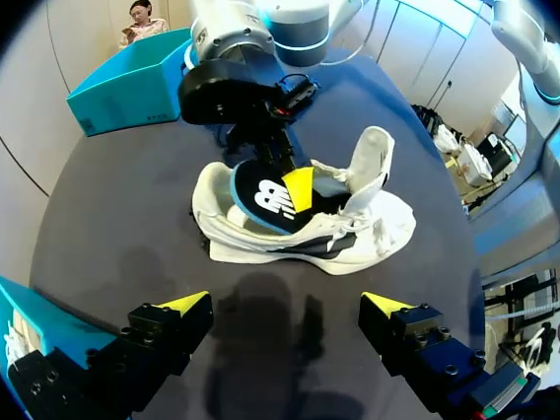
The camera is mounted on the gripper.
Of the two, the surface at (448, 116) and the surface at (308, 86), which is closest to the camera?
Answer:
The surface at (308, 86), it seems.
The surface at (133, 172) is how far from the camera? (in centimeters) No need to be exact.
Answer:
Around 31 cm.
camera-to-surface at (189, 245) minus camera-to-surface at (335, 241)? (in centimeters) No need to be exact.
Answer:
About 5 cm further away.
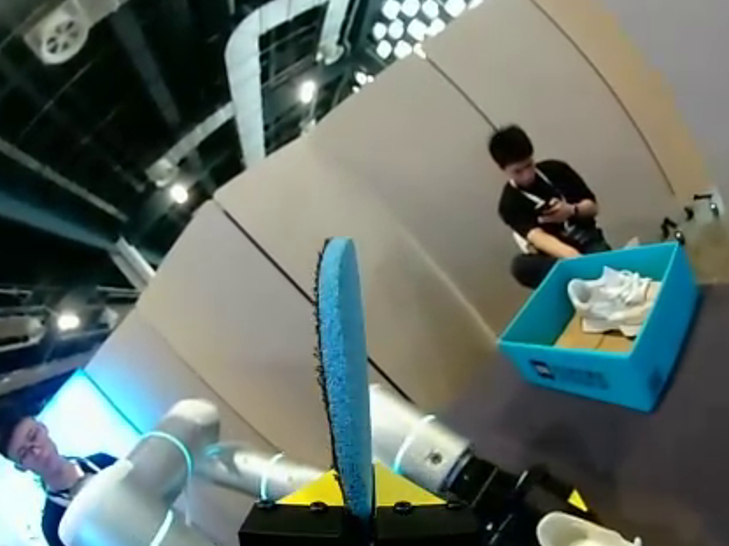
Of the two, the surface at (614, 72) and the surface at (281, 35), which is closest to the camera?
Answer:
The surface at (614, 72), it seems.
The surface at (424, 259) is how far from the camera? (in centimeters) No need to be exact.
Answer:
Around 200 cm.
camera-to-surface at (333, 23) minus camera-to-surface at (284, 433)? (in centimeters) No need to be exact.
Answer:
About 311 cm further away.
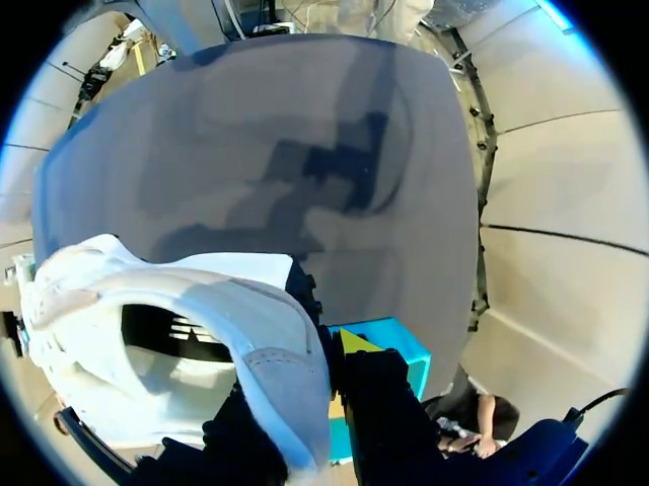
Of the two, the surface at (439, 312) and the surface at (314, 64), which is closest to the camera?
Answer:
The surface at (314, 64), it seems.
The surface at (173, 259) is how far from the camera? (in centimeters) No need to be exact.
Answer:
Around 34 cm.
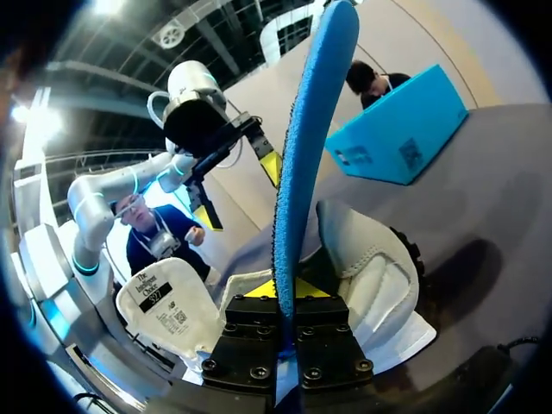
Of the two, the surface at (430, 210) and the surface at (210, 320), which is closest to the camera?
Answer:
The surface at (210, 320), it seems.
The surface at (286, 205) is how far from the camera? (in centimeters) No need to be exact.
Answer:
Around 8 cm.
